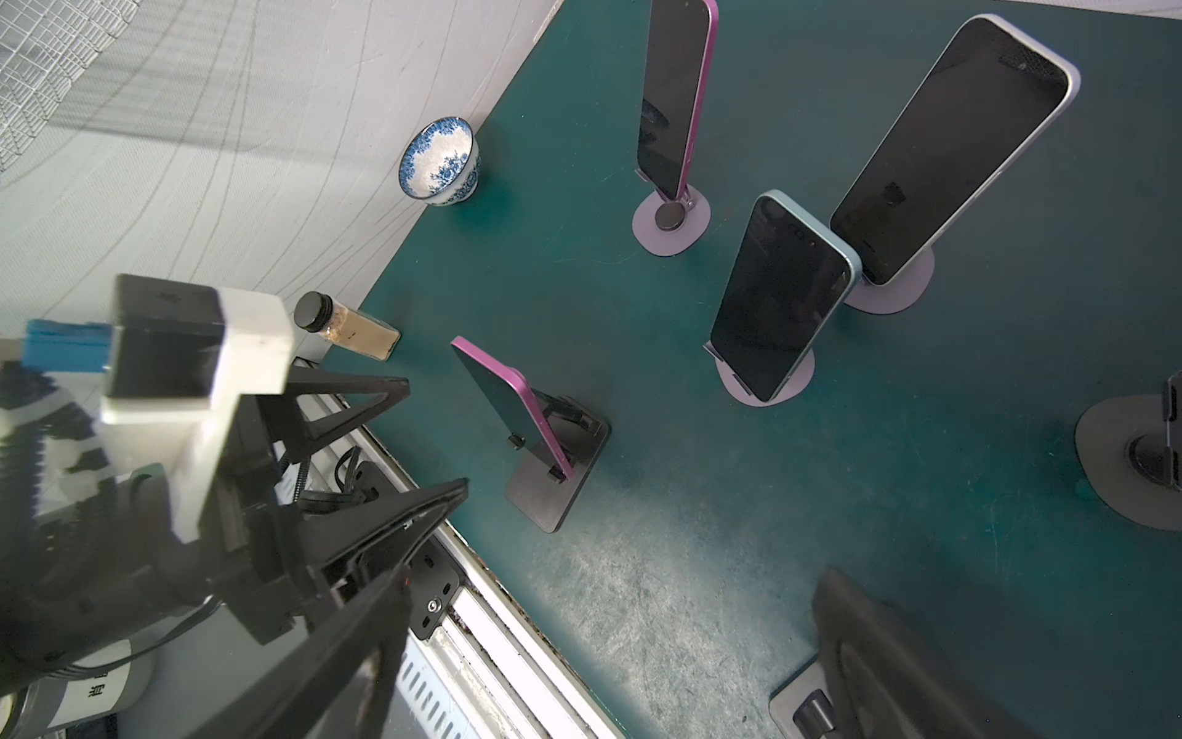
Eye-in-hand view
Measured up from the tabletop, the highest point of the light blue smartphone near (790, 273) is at 18 cm.
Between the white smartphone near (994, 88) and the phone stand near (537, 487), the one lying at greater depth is the phone stand.
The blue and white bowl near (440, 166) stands 6 cm high.
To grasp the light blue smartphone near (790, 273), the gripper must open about 7 cm.
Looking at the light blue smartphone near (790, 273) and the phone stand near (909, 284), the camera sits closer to the light blue smartphone.
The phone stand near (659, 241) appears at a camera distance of 46 cm.
